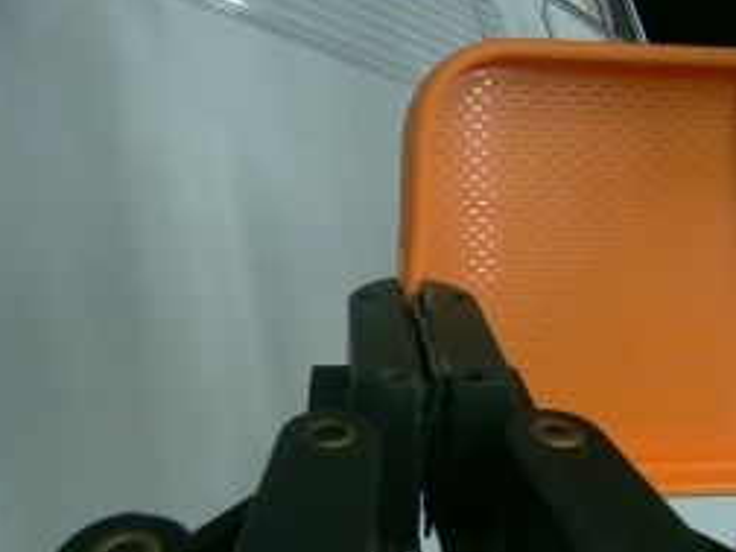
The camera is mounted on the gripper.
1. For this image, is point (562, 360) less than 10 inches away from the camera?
yes
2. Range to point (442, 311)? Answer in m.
0.09 meters, roughly.
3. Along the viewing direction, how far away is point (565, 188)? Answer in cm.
Looks like 10 centimeters.
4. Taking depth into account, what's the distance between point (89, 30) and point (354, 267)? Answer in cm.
Somewhere around 12 centimeters.
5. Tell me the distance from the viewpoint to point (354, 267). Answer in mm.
Estimated at 239 millimeters.
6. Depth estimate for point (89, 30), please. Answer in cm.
It's 20 centimeters away.
